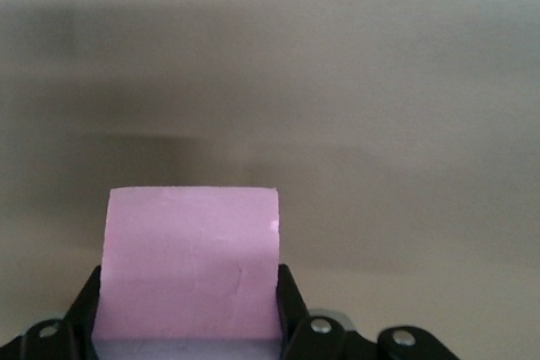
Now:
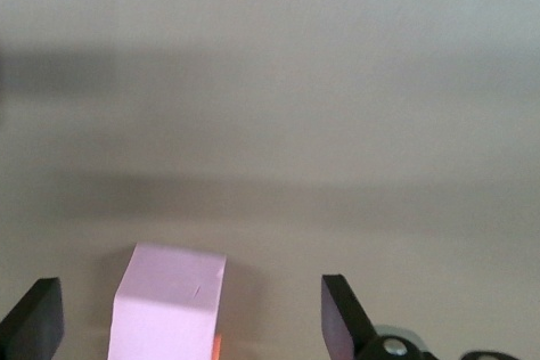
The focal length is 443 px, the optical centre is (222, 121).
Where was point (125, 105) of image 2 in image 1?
[89, 82]
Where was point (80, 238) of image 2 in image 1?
[47, 221]
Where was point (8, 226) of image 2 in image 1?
out of view
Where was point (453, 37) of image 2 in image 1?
[455, 12]
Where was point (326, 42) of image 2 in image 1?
[308, 16]
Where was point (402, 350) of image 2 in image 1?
on the gripper
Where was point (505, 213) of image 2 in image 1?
[504, 211]
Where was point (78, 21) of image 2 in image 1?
out of view
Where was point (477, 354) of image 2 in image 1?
on the gripper
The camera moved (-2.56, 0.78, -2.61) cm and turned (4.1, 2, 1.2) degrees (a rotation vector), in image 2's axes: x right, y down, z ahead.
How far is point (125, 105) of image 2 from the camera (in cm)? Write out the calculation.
Same point in image 1: (89, 82)
Lens distortion: small
With the camera's turn undone = (89, 82) rotated by (-4.1, -2, -1.2) degrees = (72, 117)
Shift in x = 72 - 125 = -53 px
Pixels from centre = 72 - 222 = -150 px
Depth = (focal length * move right - pixels from centre * move ahead) / shift = (443 * (-2.56) - (-150) * (-2.61)) / (-53) = (-1134.08 - 391.5) / (-53) = -1525.58 / (-53) = 28.8 cm
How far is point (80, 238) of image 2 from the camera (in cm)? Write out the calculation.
Same point in image 1: (47, 221)
Lens distortion: small
With the camera's turn undone = (47, 221) rotated by (-4.1, -2, -1.2) degrees = (28, 261)
Shift in x = 28 - 80 = -52 px
Pixels from centre = 28 - 222 = -194 px
Depth = (focal length * move right - pixels from centre * move ahead) / shift = (443 * (-2.56) - (-194) * (-2.61)) / (-52) = (-1134.08 - 506.34) / (-52) = -1640.42 / (-52) = 31.5 cm
